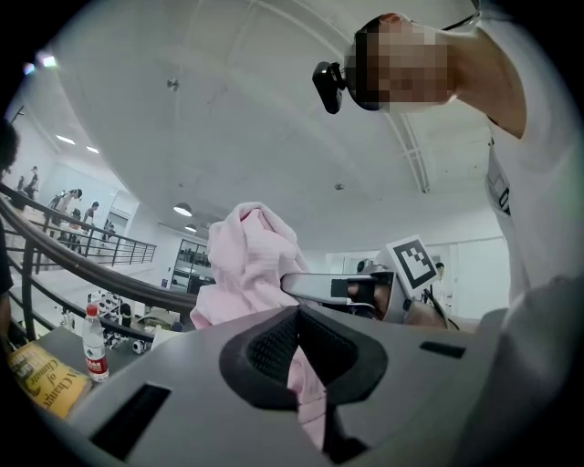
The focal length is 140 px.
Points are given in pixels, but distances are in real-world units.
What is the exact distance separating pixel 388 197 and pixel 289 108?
2.999 m

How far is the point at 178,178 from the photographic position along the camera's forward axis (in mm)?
3196

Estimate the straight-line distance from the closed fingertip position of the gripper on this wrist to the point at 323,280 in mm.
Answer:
44

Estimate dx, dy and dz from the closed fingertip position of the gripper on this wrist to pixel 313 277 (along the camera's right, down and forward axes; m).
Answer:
(0.015, -0.005, 0.038)

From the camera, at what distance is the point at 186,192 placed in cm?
382.2

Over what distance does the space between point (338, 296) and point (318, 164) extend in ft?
9.732

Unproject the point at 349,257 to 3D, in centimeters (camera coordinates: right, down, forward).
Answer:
(218.8, 89.4, 506.1)

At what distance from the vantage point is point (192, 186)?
11.658 ft

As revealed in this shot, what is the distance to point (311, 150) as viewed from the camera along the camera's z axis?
2.361 meters

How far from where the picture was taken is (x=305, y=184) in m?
3.240

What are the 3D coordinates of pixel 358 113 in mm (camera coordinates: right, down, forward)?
(969, -1789, 1524)

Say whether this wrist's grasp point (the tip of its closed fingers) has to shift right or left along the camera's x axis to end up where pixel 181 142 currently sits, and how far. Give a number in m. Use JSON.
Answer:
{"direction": "left", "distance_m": 2.448}

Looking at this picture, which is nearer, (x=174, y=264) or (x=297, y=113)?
(x=297, y=113)

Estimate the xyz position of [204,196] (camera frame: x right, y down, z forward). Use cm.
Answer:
(-288.3, -125.8, 402.0)

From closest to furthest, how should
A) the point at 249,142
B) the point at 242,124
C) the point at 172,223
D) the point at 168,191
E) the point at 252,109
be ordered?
the point at 252,109 → the point at 242,124 → the point at 249,142 → the point at 168,191 → the point at 172,223

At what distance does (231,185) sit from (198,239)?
3.917m

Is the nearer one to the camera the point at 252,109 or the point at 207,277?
the point at 252,109

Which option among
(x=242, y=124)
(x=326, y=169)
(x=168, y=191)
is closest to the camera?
(x=242, y=124)

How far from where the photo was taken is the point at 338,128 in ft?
6.024

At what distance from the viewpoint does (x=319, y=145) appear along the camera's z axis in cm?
221.8

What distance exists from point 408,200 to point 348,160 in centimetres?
187.7

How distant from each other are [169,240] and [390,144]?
794.9 cm

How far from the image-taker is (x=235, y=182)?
3.419 meters

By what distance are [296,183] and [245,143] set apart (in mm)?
1470

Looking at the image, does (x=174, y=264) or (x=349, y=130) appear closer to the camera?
(x=349, y=130)

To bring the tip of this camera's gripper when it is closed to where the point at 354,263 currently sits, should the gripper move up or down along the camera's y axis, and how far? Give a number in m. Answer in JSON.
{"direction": "down", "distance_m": 1.048}

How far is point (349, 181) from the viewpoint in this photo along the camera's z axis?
289.9 cm
